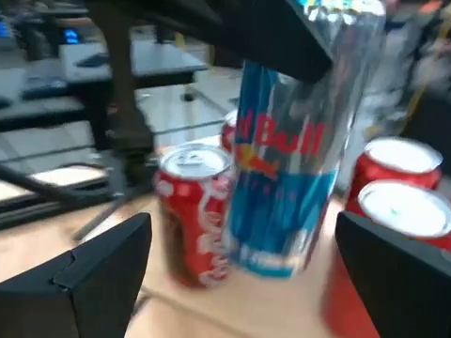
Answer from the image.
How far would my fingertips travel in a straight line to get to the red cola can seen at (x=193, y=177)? about 4.7 inches
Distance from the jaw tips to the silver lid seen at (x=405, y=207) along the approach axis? about 3.1 inches
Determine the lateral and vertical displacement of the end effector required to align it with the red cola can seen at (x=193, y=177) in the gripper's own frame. left 1.2 inches, down 1.1 inches
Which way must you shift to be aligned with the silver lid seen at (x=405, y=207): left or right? right
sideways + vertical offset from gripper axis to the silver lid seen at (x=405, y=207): right 4.3 inches, down 1.4 inches
